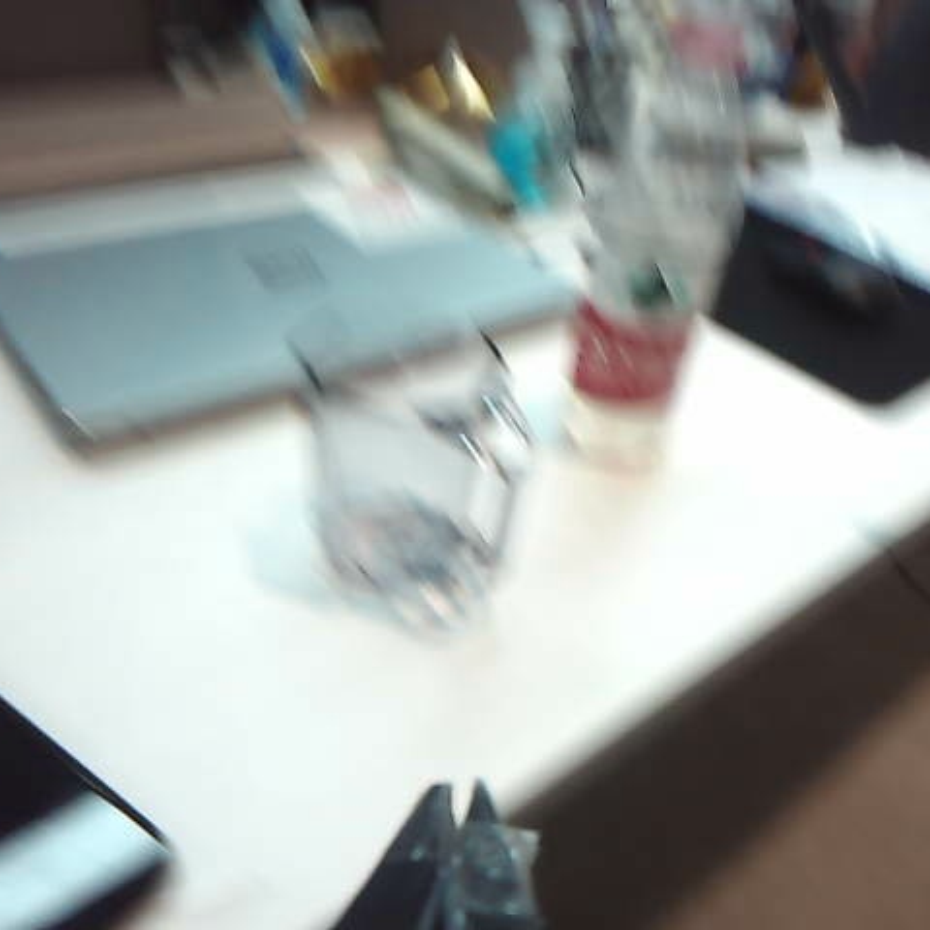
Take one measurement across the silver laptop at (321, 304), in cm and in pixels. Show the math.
Physical size ≈ 31.8 cm
Edges: (16, 356), (542, 268)
Apparent size = sqrt((542 - 16)^2 + (356 - 268)^2) = 533 px
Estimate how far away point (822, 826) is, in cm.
114.4
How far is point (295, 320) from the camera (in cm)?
50.9
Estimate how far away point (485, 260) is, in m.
0.604
